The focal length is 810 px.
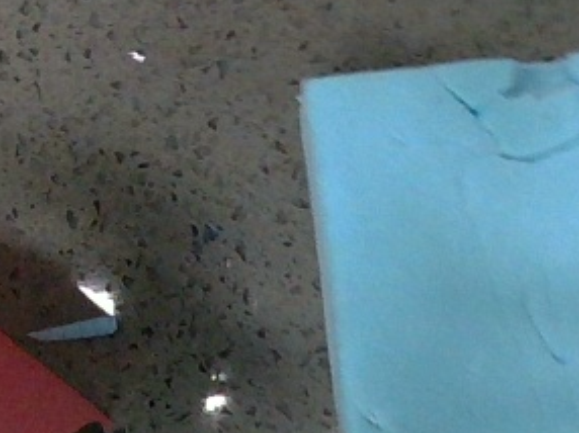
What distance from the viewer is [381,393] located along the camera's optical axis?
0.337ft

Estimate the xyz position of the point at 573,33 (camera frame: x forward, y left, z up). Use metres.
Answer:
(0.160, -0.056, 0.036)

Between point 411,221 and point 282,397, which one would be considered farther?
point 282,397

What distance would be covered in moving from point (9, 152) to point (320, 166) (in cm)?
8.2

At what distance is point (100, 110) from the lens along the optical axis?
0.161m

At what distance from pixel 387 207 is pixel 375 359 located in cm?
1.9

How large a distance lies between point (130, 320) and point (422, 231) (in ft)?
0.259

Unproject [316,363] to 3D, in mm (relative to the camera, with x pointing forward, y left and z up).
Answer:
(162, -6, -30)

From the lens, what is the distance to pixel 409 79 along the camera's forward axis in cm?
10.1

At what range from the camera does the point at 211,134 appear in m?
0.161

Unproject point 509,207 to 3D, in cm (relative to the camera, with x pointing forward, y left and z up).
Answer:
(10.2, -2.8, 0.1)

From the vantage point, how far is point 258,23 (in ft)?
0.526

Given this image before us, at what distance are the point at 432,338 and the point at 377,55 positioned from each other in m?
0.074

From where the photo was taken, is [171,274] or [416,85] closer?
[416,85]

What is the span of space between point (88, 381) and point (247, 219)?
0.045m

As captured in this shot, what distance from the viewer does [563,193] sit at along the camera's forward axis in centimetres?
10.2

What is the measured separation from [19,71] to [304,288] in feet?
0.221

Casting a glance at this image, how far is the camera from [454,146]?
102 millimetres

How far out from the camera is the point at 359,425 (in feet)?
0.337

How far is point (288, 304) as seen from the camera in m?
0.162
